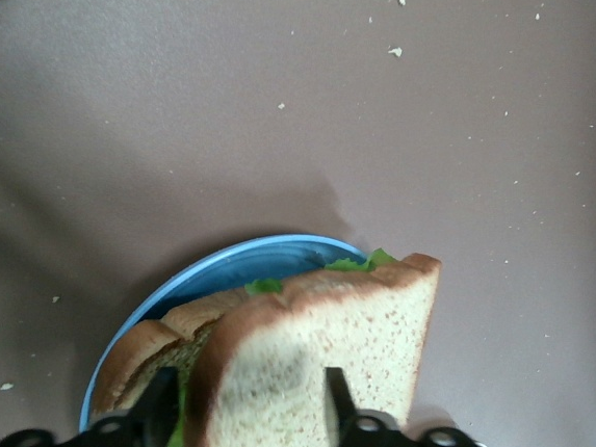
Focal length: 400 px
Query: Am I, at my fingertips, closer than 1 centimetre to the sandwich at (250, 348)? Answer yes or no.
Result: no
